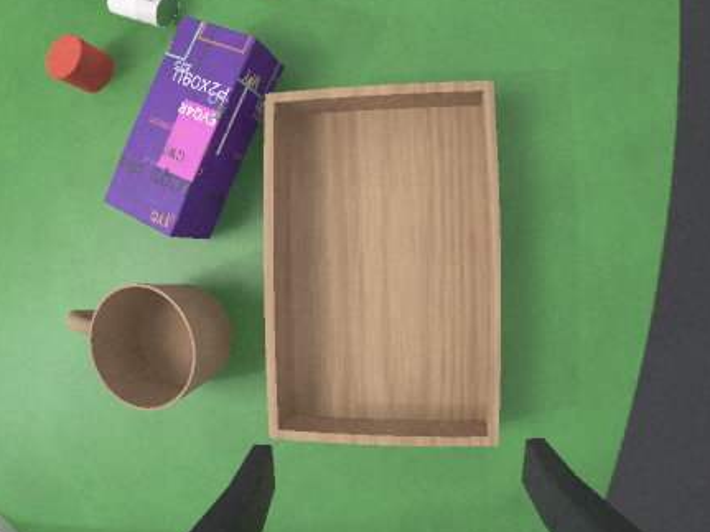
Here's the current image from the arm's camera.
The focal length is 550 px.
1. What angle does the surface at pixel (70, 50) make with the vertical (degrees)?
90
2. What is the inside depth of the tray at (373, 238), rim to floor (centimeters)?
3.1
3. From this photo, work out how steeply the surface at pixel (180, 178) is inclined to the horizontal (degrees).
0
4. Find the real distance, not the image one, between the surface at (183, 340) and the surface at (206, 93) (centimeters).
16.0
